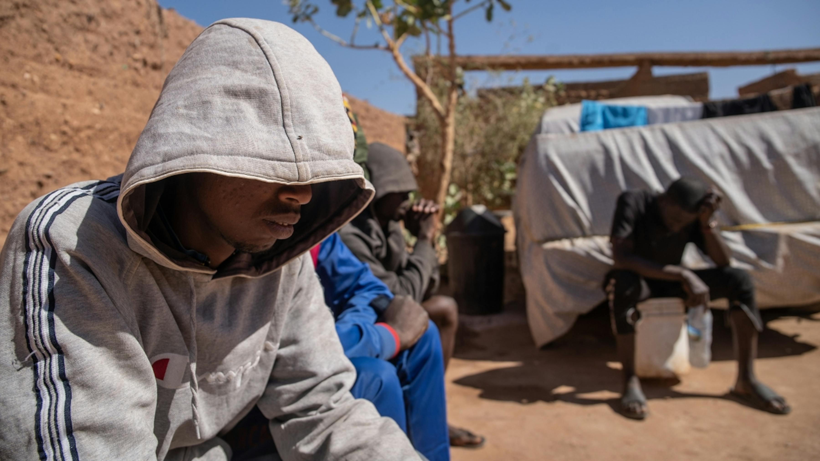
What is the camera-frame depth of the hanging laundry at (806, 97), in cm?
431.6
